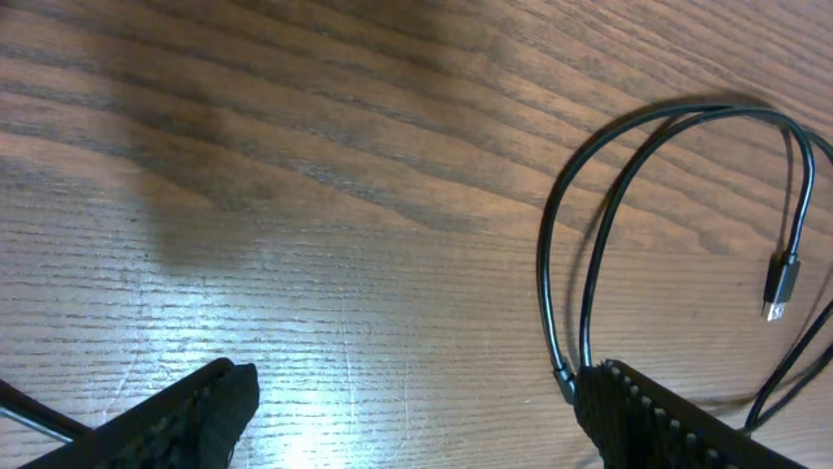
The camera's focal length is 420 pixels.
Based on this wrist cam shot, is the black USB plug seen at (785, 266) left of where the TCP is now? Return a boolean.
false
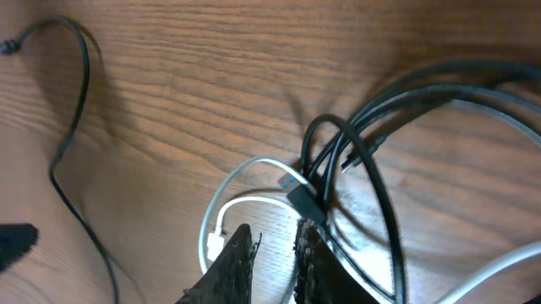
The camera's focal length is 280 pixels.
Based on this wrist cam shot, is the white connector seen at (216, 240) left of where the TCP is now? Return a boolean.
true
